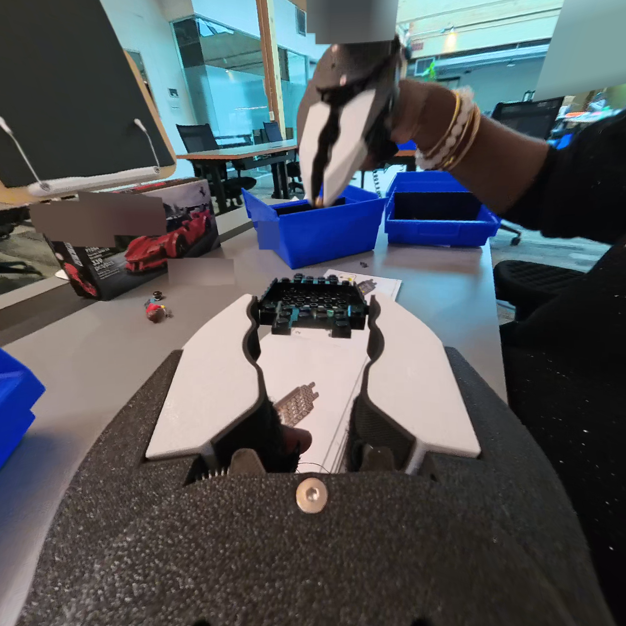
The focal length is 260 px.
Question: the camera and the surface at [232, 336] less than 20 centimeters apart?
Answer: yep

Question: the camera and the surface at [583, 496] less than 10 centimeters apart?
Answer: nope

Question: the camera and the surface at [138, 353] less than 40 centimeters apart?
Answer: yep

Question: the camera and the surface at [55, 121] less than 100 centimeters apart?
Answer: yep

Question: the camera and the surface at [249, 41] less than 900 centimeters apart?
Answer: yep

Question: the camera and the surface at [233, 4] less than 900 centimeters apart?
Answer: yep

